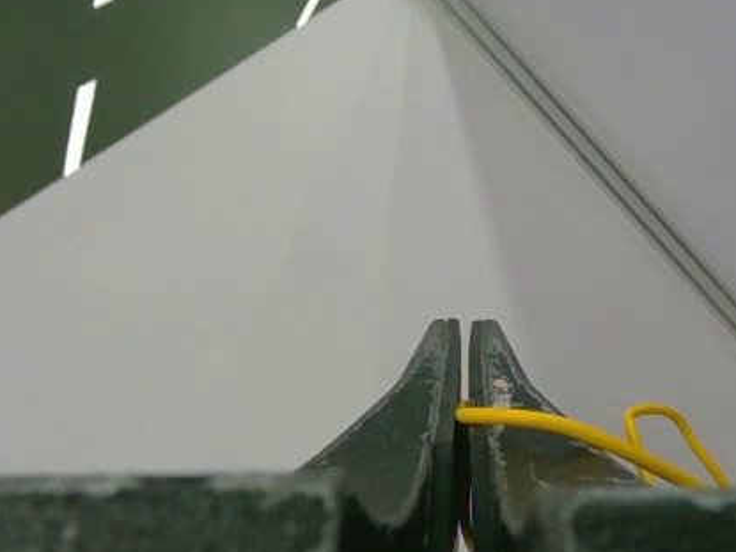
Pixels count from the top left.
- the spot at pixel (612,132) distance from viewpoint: 38.4 inches
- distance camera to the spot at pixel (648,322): 37.8 inches
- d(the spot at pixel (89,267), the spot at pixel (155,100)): 125.5 inches
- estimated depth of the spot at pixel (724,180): 35.4 inches
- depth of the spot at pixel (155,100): 146.9 inches
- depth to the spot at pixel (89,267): 29.1 inches
